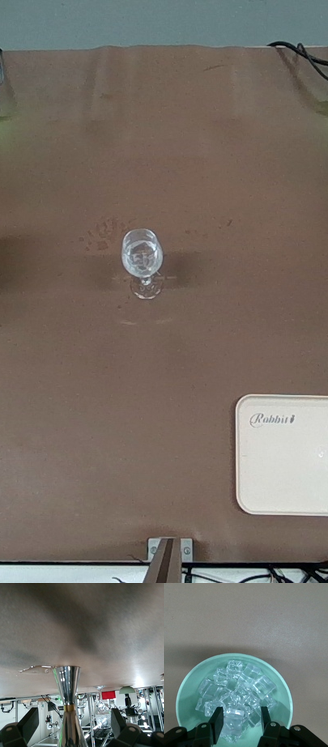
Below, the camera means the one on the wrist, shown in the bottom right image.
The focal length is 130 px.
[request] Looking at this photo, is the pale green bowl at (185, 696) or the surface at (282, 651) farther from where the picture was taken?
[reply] The more distant is the surface at (282, 651).
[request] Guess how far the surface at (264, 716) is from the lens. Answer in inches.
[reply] It's about 5.2 in away.
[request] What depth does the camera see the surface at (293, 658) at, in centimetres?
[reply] Roughly 19.1 cm.
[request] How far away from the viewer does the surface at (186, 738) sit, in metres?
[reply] Close to 0.107 m.
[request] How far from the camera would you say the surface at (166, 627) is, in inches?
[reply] It's about 7.6 in away.
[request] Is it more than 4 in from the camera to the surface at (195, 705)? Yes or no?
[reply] Yes.
